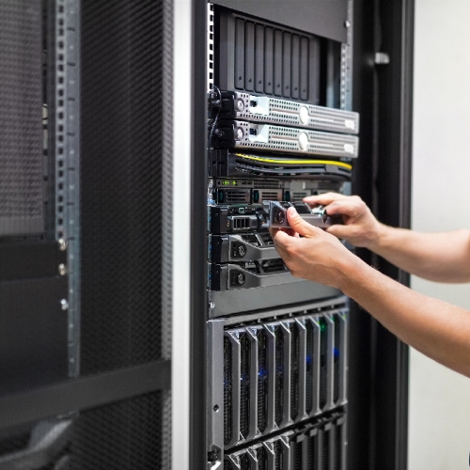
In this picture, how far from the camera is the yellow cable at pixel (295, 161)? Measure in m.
2.8m
